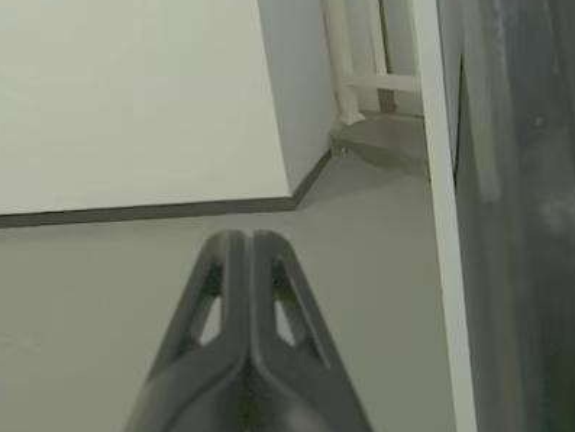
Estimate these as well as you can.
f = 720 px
The distance between the camera and point (212,125) comes out to 167 cm.
The depth at point (110,15) is 162 cm.
The distance from point (212,125) to point (110,15) is 36 cm.
From the lens, point (13,187) is about 182 cm away.
Point (19,93) lies at roughly 173 cm from the camera.
Measured from the camera, point (222,165) is 169 cm away.
